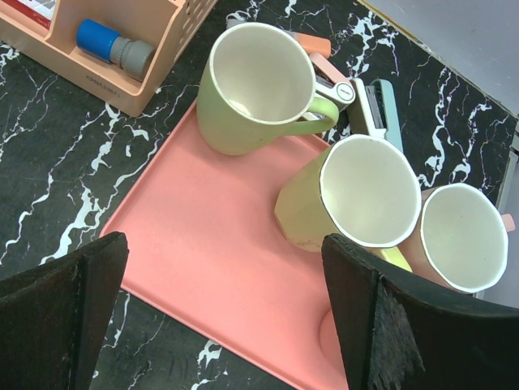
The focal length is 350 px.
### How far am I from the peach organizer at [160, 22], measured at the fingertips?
Approximately 22 cm.

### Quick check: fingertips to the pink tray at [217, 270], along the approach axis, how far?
Roughly 7 cm ahead of the tips.

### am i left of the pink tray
No.

